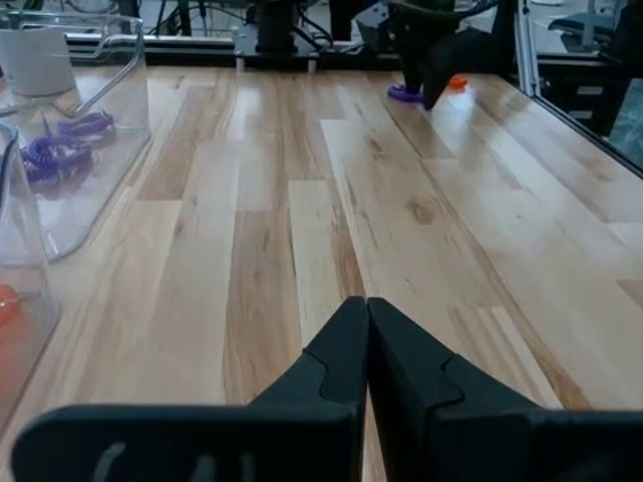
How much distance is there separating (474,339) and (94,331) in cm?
22.1

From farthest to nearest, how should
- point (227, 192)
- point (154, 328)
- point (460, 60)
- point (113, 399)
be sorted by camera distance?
point (460, 60)
point (227, 192)
point (154, 328)
point (113, 399)

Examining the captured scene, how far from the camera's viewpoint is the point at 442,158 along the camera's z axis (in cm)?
44.4

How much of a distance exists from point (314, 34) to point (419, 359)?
71.9cm

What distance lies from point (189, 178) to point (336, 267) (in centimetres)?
17.3

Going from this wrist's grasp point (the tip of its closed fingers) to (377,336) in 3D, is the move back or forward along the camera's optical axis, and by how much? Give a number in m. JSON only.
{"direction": "back", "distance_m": 0.023}

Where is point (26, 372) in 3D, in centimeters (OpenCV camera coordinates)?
(-15.3, 6.8, 22.6)

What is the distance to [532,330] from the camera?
0.855ft

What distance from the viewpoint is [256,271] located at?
29.6 centimetres

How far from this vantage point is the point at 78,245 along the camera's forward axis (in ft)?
1.02

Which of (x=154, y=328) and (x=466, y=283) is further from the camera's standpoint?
(x=466, y=283)

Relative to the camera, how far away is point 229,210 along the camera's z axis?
353 mm

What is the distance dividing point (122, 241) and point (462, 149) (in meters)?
0.34

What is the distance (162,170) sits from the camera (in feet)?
1.32

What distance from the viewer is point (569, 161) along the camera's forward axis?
0.45 metres

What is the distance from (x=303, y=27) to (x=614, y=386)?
645 millimetres

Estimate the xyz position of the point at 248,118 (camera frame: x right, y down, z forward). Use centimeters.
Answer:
(-8.4, -14.2, 50.7)

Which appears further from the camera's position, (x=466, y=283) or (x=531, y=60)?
(x=531, y=60)

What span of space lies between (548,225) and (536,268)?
0.06m

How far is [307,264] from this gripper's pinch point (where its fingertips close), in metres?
0.20

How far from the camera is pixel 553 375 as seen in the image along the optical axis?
0.23 meters

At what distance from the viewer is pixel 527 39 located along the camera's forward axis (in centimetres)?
62.0

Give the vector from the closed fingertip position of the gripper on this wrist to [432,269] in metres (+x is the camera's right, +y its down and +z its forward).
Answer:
(0.065, 0.000, 0.194)

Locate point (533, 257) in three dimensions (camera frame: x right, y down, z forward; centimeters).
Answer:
(15.8, 1.2, 31.7)

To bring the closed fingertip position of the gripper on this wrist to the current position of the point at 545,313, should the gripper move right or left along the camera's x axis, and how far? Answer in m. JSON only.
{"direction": "right", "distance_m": 0.130}

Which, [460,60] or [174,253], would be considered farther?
[460,60]

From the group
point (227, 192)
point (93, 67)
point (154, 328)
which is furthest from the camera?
point (93, 67)
